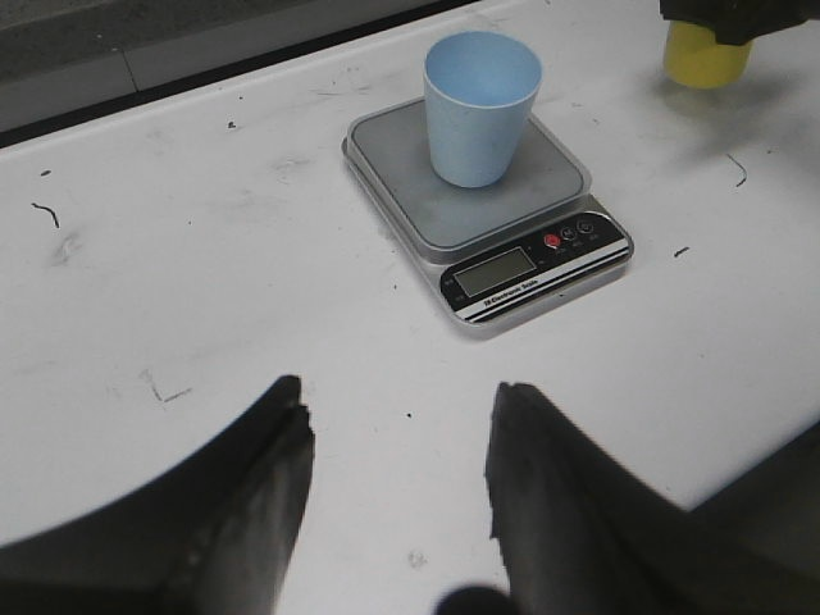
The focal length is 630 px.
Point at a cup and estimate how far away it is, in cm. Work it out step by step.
Location: (482, 76)
Edge pixels: (483, 31), (483, 186)
Size in the image = 186 - 31 = 155 px
Actual size: about 10.1 cm
Depth = focal length * actual size / size in the image = 630 * 10.1 / 155 = 41.1 cm
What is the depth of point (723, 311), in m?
0.435
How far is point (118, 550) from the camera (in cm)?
6.5
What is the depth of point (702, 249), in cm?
46.8
